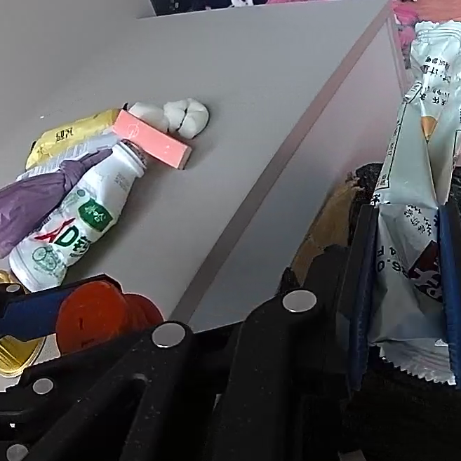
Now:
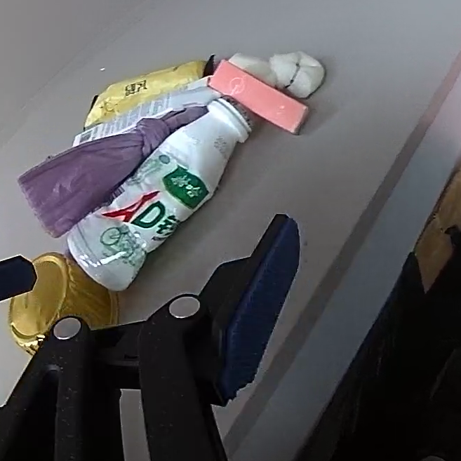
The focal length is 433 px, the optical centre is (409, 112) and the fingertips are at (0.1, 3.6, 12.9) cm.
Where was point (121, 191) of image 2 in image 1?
[48, 219]
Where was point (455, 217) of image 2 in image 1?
[334, 236]
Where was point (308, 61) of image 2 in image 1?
[195, 106]
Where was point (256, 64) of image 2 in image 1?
[151, 112]
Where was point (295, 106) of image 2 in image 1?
[178, 146]
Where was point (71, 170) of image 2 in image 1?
[9, 202]
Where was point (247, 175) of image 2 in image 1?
[142, 203]
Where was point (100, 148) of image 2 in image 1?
[32, 184]
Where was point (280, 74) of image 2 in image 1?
[171, 119]
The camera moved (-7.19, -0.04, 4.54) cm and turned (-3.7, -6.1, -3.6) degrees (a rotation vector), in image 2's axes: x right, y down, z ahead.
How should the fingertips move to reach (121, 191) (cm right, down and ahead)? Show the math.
In image 1: (48, 219)
Lens distortion: too large to triangulate
Depth by eye ≈ 21.6 cm
Right of the camera ≈ -17.4 cm
Down from the camera ≈ 4.8 cm
From the fingertips = (right, down, depth) - fingertips = (-17.4, 4.8, 21.6) - (0.1, 3.6, 12.9) = (-17.5, 1.2, 8.7) cm
Between the fingers? no
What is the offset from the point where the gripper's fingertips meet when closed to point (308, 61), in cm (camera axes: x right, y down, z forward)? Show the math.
In image 1: (195, 106)
Lens distortion: too large to triangulate
Depth by eye ≈ 31.3 cm
Right of the camera ≈ -7.5 cm
Down from the camera ≈ -3.8 cm
From the fingertips = (right, down, depth) - fingertips = (-7.5, -3.8, 31.3) - (0.1, 3.6, 12.9) = (-7.6, -7.4, 18.4) cm
Between the fingers? no
